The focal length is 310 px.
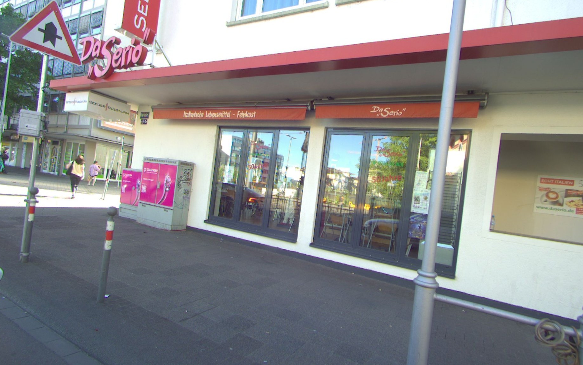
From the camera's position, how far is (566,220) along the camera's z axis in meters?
5.95

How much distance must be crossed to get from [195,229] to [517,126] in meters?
7.11

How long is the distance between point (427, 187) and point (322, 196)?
78.6 inches

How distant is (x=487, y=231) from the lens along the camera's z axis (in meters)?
4.90

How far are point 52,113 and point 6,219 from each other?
26.6 m

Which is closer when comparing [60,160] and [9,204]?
[9,204]

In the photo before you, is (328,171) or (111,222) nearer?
(328,171)

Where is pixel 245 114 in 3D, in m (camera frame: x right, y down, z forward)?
(-1.03, -1.44, 7.04)

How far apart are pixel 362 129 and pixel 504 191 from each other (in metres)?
3.34

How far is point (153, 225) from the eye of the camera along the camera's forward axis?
813 cm

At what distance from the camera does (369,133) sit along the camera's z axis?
6005mm

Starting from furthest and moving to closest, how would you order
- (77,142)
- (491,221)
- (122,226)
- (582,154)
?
1. (77,142)
2. (122,226)
3. (582,154)
4. (491,221)

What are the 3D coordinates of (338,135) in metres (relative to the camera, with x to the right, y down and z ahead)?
(0.97, -0.93, 6.45)

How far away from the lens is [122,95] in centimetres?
874

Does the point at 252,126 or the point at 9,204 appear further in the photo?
the point at 9,204

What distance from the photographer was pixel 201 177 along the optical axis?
810 centimetres

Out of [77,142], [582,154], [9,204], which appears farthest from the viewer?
[77,142]

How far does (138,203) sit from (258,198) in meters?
3.66

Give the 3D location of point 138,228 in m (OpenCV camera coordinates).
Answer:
(-3.80, 1.11, 7.80)

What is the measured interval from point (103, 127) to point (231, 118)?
2244 cm

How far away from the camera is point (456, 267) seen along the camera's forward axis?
5121mm

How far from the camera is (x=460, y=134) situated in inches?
208

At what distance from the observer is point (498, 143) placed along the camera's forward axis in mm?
4937
